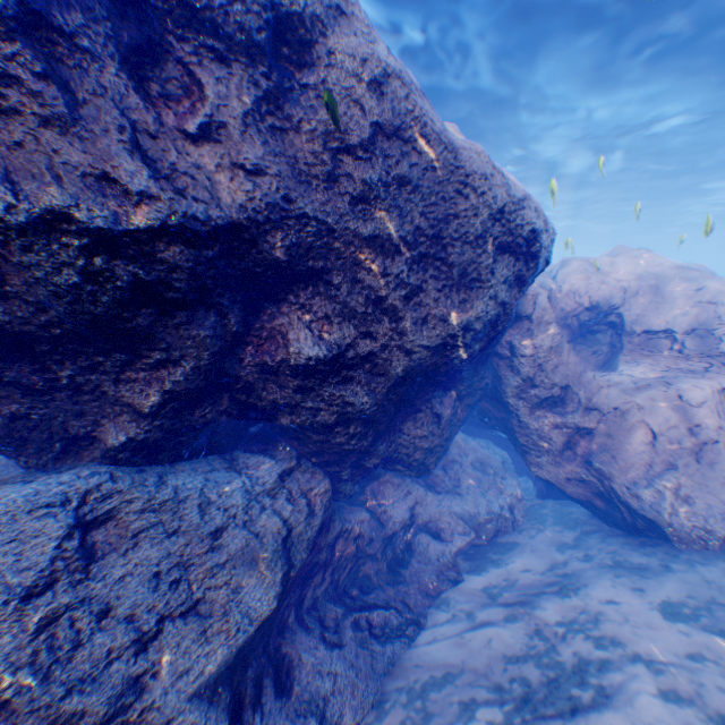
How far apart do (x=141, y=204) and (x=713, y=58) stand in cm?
1674

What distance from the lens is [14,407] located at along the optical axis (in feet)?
10.4

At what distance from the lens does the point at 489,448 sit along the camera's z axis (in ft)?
32.1

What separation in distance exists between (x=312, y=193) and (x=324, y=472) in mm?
3925

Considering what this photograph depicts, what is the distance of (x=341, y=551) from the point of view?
20.7ft

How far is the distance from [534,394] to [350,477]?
3892 millimetres

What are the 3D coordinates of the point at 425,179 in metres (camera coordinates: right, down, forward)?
(0.72, -2.10, 4.17)

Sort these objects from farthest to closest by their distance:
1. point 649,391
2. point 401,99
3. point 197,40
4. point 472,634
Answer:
point 649,391, point 472,634, point 401,99, point 197,40

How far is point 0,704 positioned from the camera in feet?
8.76

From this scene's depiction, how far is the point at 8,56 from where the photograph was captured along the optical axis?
2354 millimetres

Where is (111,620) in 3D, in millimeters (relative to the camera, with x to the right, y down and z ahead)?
(-2178, 2237, 3146)

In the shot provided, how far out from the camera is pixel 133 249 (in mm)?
2740

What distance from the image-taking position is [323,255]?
3939mm

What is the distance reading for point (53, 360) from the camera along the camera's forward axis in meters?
3.06

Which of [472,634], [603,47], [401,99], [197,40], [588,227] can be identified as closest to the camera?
[197,40]

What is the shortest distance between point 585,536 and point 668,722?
3.73 meters

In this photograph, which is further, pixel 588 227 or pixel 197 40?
pixel 588 227

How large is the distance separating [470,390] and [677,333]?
15.1 ft

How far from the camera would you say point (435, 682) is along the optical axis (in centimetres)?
455

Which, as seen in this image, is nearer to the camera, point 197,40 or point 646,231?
point 197,40

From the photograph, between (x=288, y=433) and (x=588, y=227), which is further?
(x=588, y=227)

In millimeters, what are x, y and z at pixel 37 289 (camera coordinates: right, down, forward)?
(-2306, -519, 2576)

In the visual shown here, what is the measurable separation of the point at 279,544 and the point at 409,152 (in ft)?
16.2
